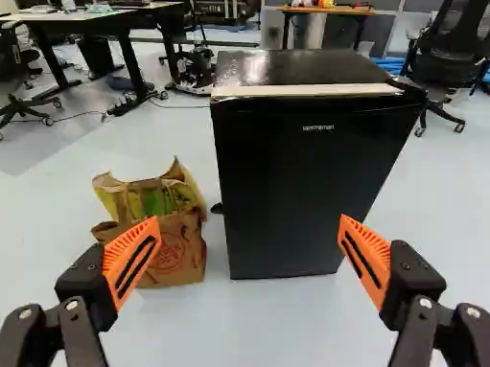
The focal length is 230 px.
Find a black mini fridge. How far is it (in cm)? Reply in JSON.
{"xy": [315, 182], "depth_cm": 61.6}
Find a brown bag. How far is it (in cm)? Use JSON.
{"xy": [175, 263], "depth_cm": 91.1}
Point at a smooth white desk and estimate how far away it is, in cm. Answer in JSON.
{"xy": [133, 11], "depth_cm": 165.7}
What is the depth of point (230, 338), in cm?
81.7
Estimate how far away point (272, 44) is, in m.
3.410
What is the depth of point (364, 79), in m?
0.563
